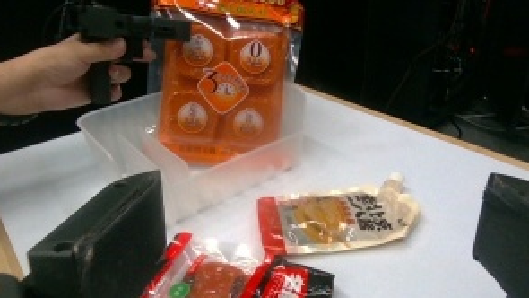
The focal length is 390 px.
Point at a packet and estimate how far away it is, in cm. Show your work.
Position in the image: (226, 78)
Edges: (162, 62), (294, 62)
Span in the image = 294 − 162 = 132 px
True span ≈ 16.1 cm
Distance from the camera = focal length × true span / span in the image = 390 × 16.1 / 132 = 47.6 cm
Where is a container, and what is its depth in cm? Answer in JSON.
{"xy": [117, 131], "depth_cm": 46.3}
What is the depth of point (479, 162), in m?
0.488
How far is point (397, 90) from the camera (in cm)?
169.1
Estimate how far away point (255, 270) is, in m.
0.327
